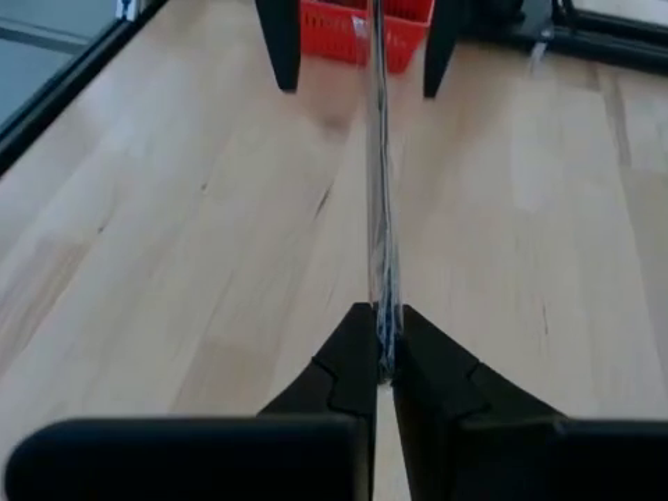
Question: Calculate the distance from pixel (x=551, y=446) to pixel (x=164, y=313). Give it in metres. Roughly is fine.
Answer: approx 0.27 metres

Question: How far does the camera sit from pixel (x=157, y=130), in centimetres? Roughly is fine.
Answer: Its depth is about 37 centimetres.

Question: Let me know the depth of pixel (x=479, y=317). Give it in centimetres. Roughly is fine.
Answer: Pixel (x=479, y=317) sits about 29 centimetres away.

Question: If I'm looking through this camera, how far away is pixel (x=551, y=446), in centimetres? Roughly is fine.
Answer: It's about 4 centimetres away.

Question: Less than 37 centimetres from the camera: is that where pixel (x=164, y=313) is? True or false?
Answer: True.

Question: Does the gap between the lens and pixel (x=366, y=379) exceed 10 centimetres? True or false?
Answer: False.

